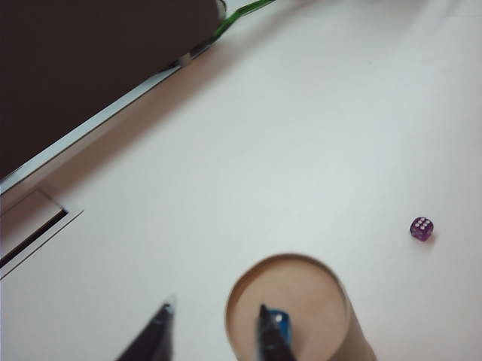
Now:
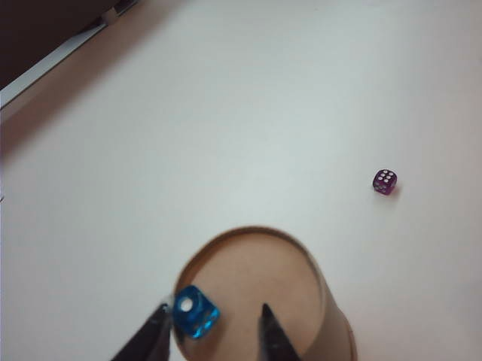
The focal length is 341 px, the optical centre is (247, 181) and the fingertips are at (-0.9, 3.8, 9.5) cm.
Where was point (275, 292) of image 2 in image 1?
[308, 309]
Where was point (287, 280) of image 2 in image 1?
[319, 300]
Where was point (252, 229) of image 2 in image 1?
[293, 256]
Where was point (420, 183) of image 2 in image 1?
[456, 233]
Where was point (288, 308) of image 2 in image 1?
[317, 324]
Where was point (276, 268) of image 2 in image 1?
[310, 290]
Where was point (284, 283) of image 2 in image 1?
[316, 303]
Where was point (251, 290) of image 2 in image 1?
[289, 307]
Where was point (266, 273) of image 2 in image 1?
[302, 293]
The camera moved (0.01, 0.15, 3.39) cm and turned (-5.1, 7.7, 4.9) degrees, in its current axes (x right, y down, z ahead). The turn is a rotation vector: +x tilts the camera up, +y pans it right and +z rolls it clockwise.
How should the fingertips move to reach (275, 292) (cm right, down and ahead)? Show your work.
In image 1: (308, 309)
Lens distortion: small
Without the rotation = (308, 309) rotated by (5.1, -7.7, -4.9) degrees = (269, 270)
Parallax in y = 270 - 292 = -22 px
Pixels from centre = 270 - 181 = 89 px
Depth = (focal length * move down - pixels from centre * move ahead) / parallax = (341 * 0.15 - 89 * 3.39) / (-22) = (51.15 - 301.71) / (-22) = -250.56 / (-22) = 11.4 cm
Right of the camera = (x - centre x) * depth / focal length = (275 - 247) * 11.4 / 341 = 0.9 cm
Down from the camera = (y - centre y) * depth / focal length = (292 - 181) * 11.4 / 341 = 3.7 cm
Offset = (right, down, depth) - fingertips = (0.9, 3.7, 11.4) - (-0.9, 3.8, 9.5) = (1.8, -0.1, 1.9) cm
Between the fingers? no
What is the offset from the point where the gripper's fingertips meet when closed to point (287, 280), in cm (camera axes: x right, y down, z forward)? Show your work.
In image 1: (319, 300)
Lens distortion: small
Without the rotation = (319, 300) rotated by (5.1, -7.7, -4.9) degrees = (279, 261)
Parallax in y = 261 - 280 = -19 px
Pixels from centre = 261 - 181 = 80 px
Depth = (focal length * move down - pixels from centre * move ahead) / parallax = (341 * 0.15 - 80 * 3.39) / (-19) = (51.15 - 271.2) / (-19) = -220.05 / (-19) = 11.6 cm
Right of the camera = (x - centre x) * depth / focal length = (287 - 247) * 11.6 / 341 = 1.4 cm
Down from the camera = (y - centre y) * depth / focal length = (280 - 181) * 11.6 / 341 = 3.4 cm
Offset = (right, down, depth) - fingertips = (1.4, 3.4, 11.6) - (-0.9, 3.8, 9.5) = (2.3, -0.4, 2.1) cm
Between the fingers? no
